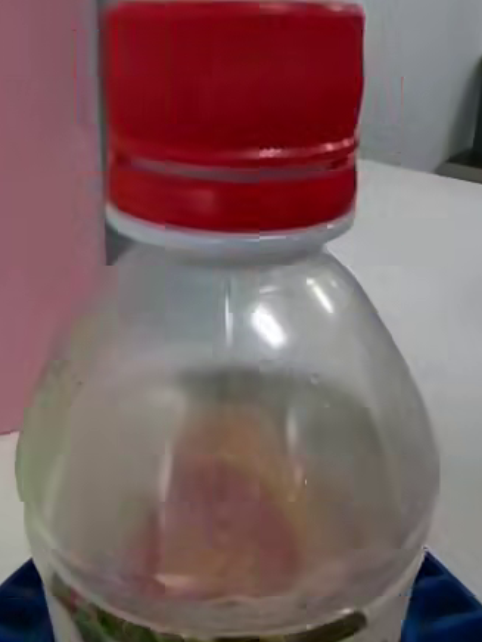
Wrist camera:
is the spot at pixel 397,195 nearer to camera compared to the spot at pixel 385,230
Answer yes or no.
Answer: no
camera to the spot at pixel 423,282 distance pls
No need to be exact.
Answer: Approximately 53 cm.
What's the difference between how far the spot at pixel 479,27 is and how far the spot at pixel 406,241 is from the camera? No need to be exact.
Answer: Roughly 73 cm.
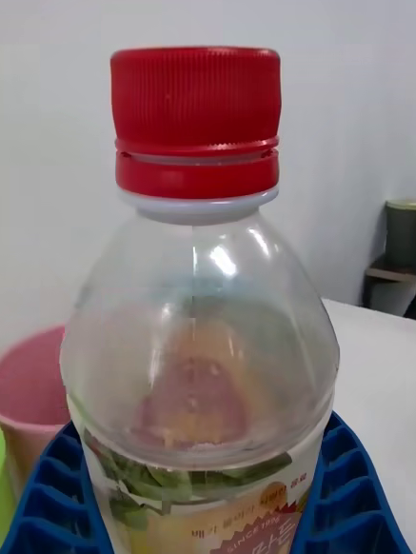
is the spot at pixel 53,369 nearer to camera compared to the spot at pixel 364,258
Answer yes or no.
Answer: yes
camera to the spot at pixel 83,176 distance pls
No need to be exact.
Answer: Approximately 43 cm.
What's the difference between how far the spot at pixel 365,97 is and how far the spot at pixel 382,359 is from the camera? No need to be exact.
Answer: Roughly 38 cm.
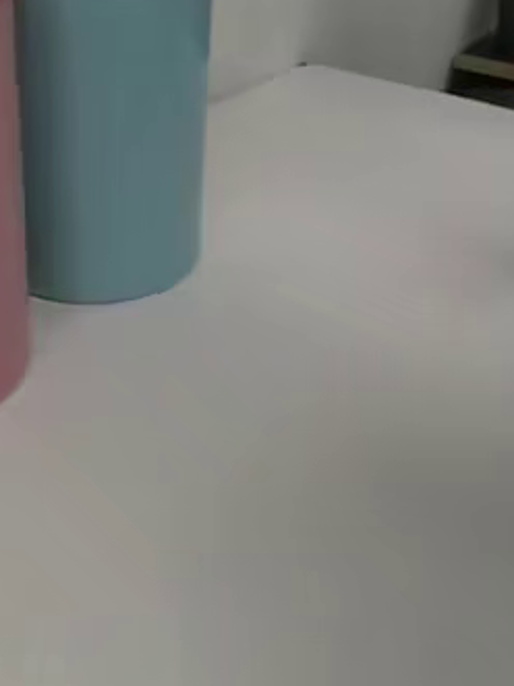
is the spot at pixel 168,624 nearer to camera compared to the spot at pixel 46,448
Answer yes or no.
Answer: yes
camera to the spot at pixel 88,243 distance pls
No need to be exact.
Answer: Approximately 51 cm.
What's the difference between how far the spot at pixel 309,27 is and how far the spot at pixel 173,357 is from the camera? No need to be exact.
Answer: Roughly 49 cm.
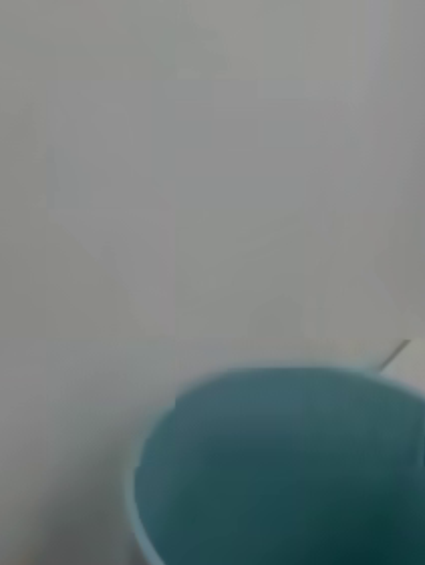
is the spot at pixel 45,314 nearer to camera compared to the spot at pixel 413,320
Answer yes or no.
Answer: yes
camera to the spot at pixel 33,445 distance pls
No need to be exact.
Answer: Approximately 38 cm.
